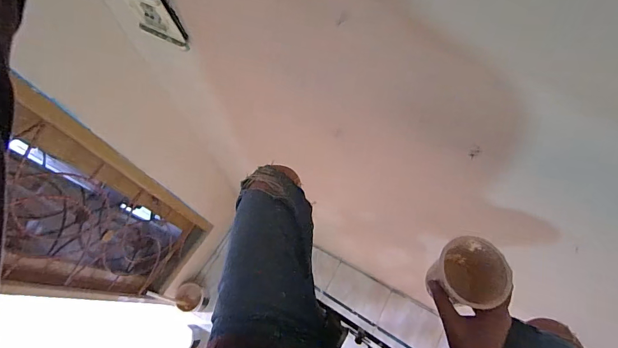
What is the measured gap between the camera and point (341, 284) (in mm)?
2456

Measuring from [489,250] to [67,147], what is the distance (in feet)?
4.337

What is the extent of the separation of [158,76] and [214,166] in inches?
23.44

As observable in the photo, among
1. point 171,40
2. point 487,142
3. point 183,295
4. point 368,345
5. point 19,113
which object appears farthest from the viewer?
point 183,295

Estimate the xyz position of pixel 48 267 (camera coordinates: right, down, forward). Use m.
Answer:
(-1.085, 0.389, 1.553)

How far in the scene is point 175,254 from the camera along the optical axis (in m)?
2.247

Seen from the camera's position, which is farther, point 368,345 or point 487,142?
point 487,142

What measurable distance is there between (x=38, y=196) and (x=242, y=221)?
3.959 ft

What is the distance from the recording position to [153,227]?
213.0 cm

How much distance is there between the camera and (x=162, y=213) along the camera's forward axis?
1887mm

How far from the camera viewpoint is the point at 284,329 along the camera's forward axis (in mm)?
555

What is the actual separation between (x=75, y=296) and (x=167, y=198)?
1.895ft

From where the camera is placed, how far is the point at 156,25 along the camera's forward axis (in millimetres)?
889

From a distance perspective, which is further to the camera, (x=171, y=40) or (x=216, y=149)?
(x=216, y=149)

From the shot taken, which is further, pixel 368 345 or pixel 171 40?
pixel 171 40

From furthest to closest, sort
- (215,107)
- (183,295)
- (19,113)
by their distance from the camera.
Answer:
(183,295) > (215,107) > (19,113)

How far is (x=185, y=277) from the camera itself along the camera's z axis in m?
2.347

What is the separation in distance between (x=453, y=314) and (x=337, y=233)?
1505 millimetres

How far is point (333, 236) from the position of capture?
2.018 m

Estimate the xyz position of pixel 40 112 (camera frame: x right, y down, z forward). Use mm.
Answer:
(-809, -185, 1116)

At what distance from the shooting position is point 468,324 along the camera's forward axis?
0.480 meters

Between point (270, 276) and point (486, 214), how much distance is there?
46.45 inches

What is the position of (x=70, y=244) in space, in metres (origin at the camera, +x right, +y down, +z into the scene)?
(-1.016, 0.298, 1.587)
